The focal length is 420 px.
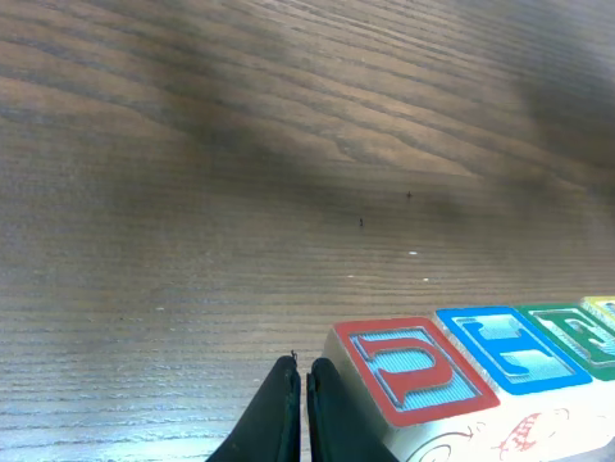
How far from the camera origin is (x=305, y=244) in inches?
8.87

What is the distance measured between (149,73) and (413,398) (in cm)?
19.3

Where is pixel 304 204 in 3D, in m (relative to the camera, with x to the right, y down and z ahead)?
(-0.002, -0.014, 0.228)

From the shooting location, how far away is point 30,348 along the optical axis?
172 mm

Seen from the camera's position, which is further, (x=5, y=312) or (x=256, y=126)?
(x=256, y=126)

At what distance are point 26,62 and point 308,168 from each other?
0.142 metres

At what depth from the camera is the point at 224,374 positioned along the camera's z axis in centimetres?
20.0

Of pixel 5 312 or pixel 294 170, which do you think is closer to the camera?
pixel 5 312

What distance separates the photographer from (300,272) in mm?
222

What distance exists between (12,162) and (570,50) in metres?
0.394

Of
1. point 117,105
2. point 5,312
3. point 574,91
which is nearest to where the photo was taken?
point 5,312

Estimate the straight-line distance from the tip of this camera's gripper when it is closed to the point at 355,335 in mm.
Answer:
16

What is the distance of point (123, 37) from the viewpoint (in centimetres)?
20.4

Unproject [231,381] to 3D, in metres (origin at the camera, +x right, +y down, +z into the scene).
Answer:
(-0.037, 0.073, 0.201)

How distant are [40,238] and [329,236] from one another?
13.8cm

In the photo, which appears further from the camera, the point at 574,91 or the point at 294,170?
the point at 574,91

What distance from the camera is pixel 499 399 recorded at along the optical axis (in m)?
0.090

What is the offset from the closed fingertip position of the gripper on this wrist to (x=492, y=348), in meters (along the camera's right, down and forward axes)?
(0.047, -0.005, 0.007)

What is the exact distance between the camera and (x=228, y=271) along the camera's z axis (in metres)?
0.208

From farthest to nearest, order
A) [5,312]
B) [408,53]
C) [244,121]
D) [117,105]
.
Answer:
[408,53]
[244,121]
[117,105]
[5,312]

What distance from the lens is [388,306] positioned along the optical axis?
240mm

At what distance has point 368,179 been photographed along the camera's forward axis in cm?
24.6

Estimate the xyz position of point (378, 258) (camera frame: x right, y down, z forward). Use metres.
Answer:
(0.041, 0.016, 0.241)

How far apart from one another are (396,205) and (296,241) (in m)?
0.068

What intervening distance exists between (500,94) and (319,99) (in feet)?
0.476

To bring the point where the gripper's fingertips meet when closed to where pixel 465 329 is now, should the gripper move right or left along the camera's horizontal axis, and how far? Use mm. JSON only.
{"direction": "right", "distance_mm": 41}

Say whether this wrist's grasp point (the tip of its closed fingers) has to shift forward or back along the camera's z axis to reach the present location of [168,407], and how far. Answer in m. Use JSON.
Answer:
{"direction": "forward", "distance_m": 0.094}
